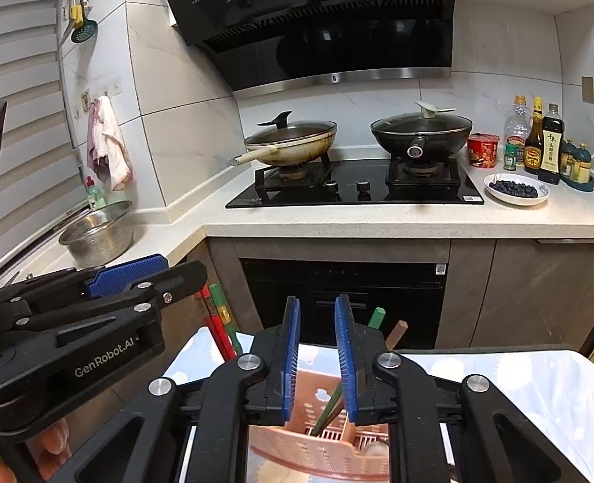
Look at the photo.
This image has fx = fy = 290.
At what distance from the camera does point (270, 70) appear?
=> About 99.6 centimetres
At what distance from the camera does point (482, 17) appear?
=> About 68.5 centimetres
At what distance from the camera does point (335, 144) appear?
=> About 117.2 centimetres
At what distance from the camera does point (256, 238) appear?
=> About 79.9 centimetres
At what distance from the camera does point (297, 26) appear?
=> About 78.6 centimetres
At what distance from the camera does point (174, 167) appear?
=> About 87.9 centimetres
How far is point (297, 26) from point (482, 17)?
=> About 73.0 centimetres
